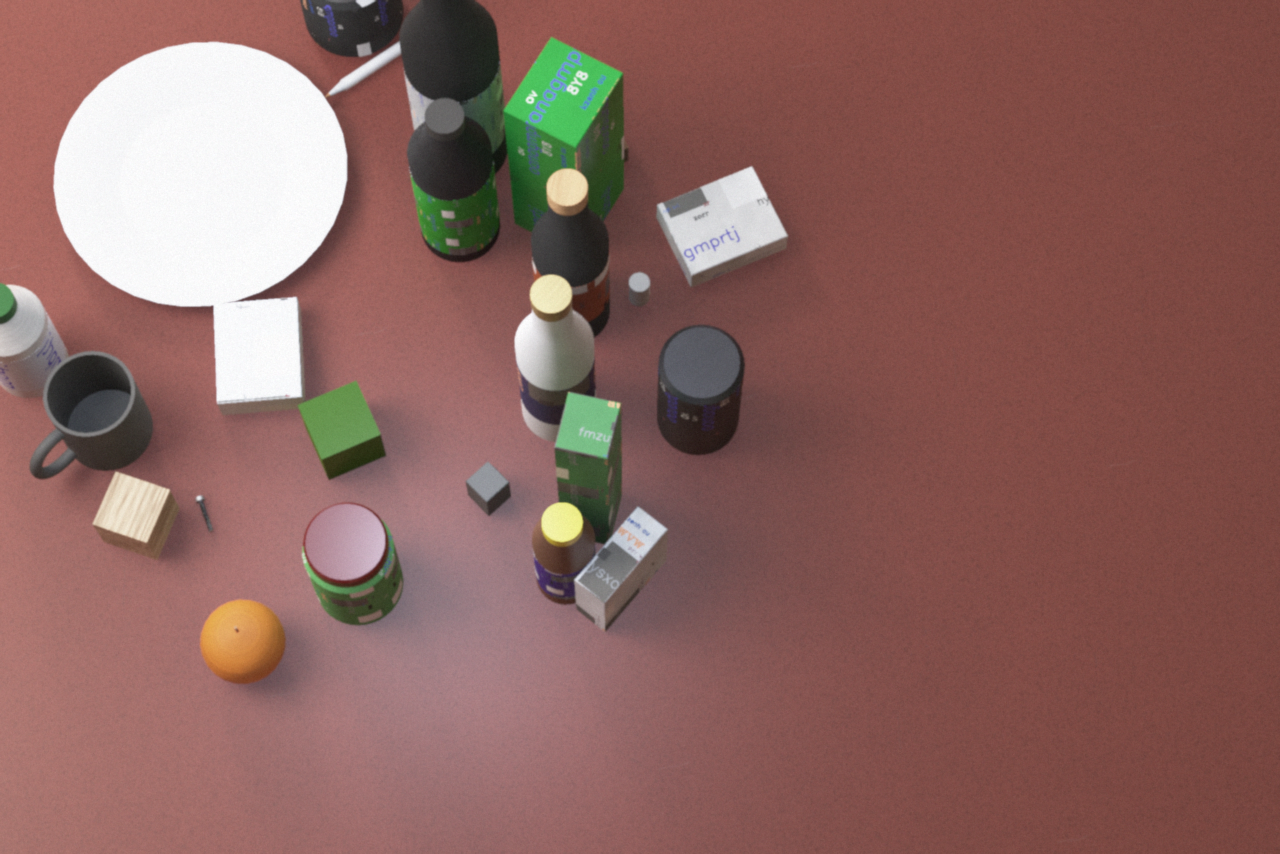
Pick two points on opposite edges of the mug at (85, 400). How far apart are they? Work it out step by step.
True span ≈ 9.3 cm
Edge pixels: (79, 353), (94, 468)
Span in pixels = √((94 − 79)² + (468 − 353)²) = 116 px
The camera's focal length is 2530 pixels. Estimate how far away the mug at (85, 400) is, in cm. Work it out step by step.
Distance from the camera = focal length × true span / span in pixels = 2530 × 9.3 / 116 = 202.8 cm
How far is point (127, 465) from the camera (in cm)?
202.8
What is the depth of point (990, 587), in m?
1.996
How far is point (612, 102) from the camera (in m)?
1.937
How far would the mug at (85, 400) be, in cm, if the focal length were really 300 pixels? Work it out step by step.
Distance from the camera = focal length × true span / span in pixels = 300 × 9.3 / 116 = 24.1 cm
